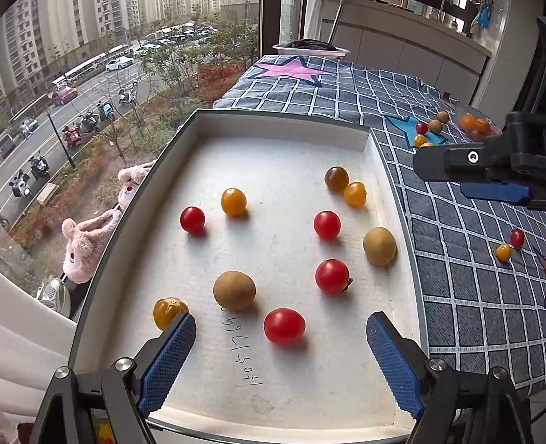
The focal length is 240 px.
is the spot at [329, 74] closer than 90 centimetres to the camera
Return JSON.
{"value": true}
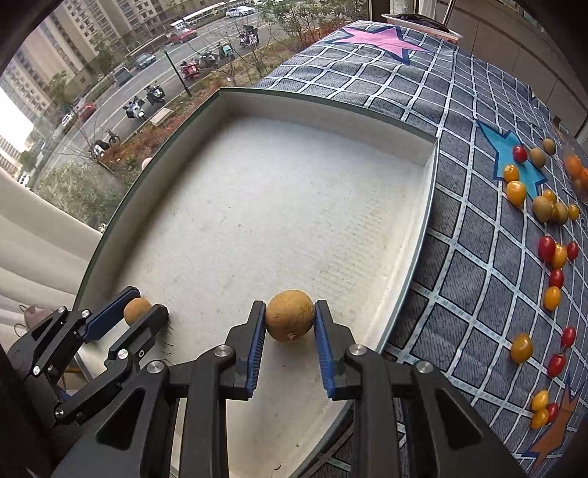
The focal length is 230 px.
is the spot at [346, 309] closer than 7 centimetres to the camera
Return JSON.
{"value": false}
